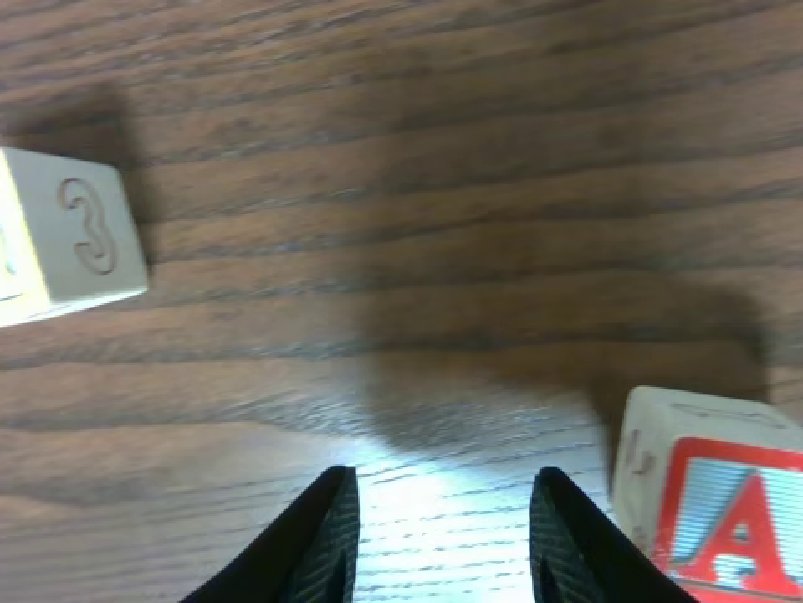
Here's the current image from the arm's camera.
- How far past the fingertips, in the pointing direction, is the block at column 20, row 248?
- 20 mm
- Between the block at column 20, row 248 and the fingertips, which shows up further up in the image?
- The block at column 20, row 248
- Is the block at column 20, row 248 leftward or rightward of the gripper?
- Left
